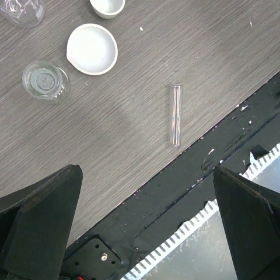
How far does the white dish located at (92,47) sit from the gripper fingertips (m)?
0.227
